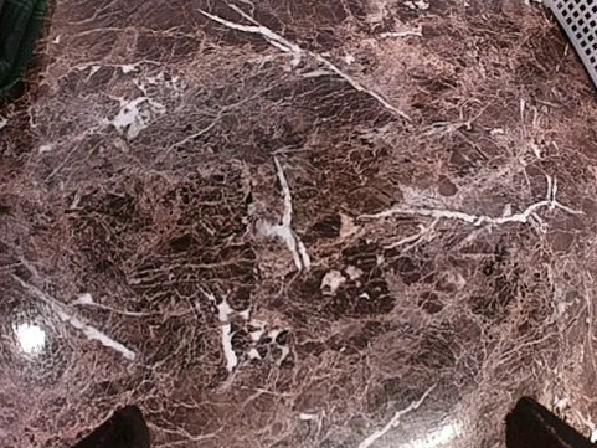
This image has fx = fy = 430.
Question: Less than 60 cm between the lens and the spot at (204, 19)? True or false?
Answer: True

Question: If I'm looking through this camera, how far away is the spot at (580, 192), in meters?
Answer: 0.335

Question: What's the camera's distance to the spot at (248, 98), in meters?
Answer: 0.266

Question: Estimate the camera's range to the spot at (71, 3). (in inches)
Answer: 9.7

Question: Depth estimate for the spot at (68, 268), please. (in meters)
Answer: 0.214

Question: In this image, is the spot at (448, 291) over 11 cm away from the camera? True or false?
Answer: True

